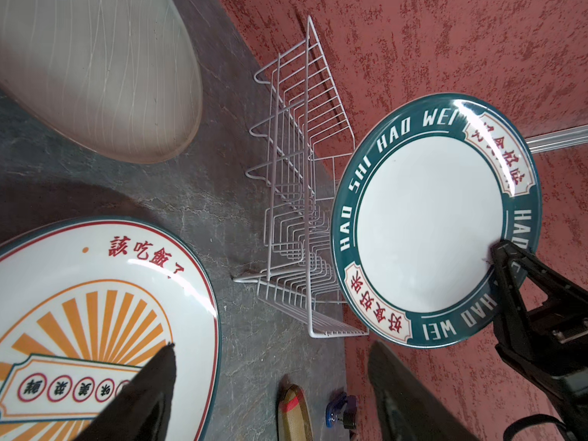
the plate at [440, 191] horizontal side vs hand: right
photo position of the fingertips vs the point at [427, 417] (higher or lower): higher
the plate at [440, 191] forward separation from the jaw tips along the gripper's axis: 0.128 m
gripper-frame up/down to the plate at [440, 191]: up by 0.007 m
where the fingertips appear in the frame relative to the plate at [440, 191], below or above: below
